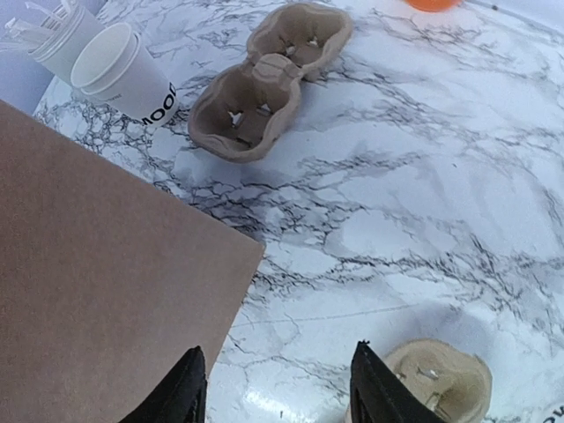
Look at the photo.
To place a cup beside the lidless white cup seen at (116,72) on the side away from the brown pulp cup carrier seen at (249,105), should it go left or right of the lidless white cup seen at (116,72) in the image? Answer: left
Which way do you tap the lidless white cup seen at (116,72), left or right in this view, to open the gap between it and the brown pulp cup carrier seen at (249,105)? Answer: left
